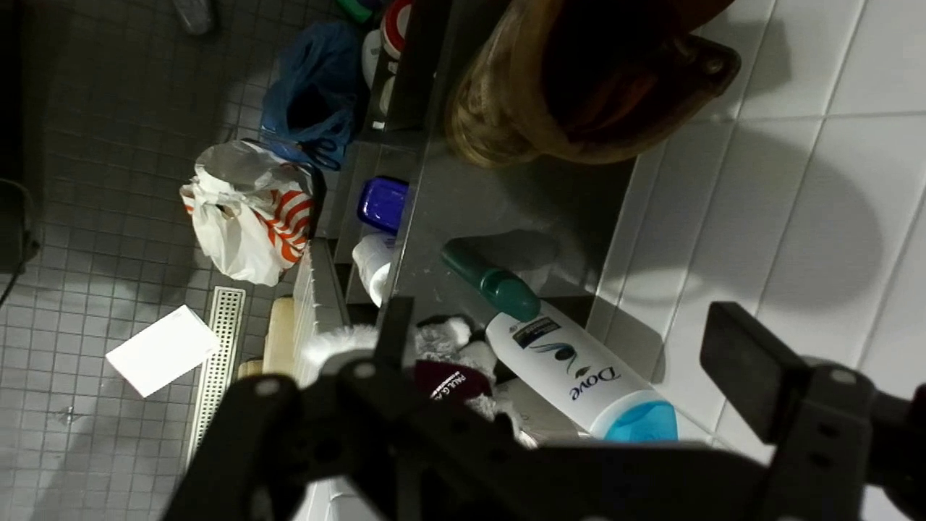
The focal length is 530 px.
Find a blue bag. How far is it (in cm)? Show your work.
Position in the image: (307, 77)
Edges: (270, 88), (356, 98)
Size in pixels = sqrt((356 - 270)^2 + (98 - 88)^2) = 87 px
True size: about 17.1 cm
Distance from the camera = focal length * true size / size in pixels = 530 * 17.1 / 87 = 104.2 cm
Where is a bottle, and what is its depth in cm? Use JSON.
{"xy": [548, 349], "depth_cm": 42.6}
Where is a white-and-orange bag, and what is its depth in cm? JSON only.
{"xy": [249, 201], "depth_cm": 101.2}
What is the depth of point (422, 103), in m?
0.737
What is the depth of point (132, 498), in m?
1.302
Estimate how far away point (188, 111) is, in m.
1.189
